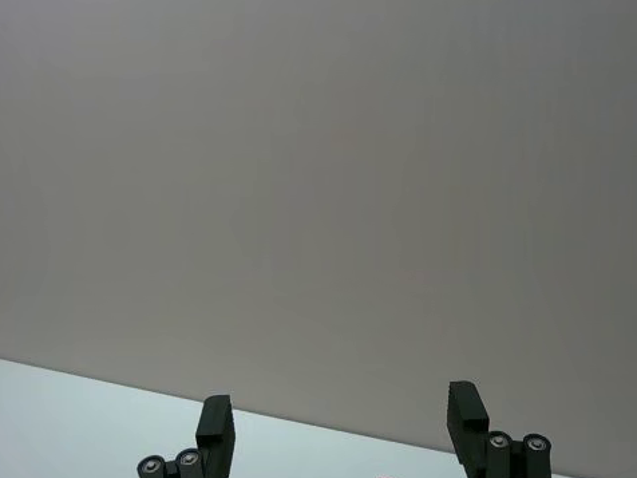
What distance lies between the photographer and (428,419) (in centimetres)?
46.2

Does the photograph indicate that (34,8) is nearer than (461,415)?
No

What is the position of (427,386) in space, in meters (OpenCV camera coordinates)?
(0.095, 0.128, 0.453)

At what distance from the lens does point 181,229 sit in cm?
51.5

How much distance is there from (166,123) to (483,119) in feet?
0.910

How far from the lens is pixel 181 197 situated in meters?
0.501

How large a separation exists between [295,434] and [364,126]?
0.984ft

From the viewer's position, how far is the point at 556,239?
0.369 metres

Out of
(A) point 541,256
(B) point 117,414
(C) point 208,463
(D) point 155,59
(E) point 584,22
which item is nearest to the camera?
(C) point 208,463

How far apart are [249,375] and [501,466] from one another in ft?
1.420

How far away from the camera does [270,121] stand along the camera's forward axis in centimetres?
43.6

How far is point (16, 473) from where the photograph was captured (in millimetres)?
488

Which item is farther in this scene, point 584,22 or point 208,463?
point 584,22

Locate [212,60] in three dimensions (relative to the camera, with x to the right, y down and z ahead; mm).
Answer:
(-88, -147, 440)

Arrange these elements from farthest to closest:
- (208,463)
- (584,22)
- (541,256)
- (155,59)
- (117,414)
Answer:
(117,414) → (155,59) → (541,256) → (584,22) → (208,463)

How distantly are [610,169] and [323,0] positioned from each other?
23.2 cm

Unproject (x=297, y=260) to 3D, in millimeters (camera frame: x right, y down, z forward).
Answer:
(-18, 19, 470)

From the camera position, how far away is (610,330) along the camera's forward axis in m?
0.372

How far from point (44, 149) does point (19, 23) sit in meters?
0.121

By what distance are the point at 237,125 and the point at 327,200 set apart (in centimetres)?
10.0

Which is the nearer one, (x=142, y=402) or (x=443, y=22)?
(x=443, y=22)

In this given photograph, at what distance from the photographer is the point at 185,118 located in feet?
1.542

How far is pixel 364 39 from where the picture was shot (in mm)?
382
